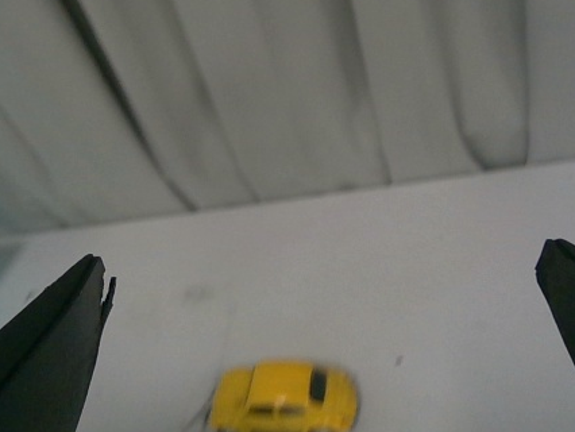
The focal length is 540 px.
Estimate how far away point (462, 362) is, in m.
0.36
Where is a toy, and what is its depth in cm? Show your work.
Pixel: (292, 400)
Edge pixels: (213, 400), (357, 400)
Size in the image = 357 - 213 = 144 px
Real size ≈ 10.0 cm
Distance = focal length × real size / size in the image = 540 × 10.0 / 144 = 37.5 cm
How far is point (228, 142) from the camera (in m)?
0.55
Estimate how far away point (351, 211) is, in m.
0.52
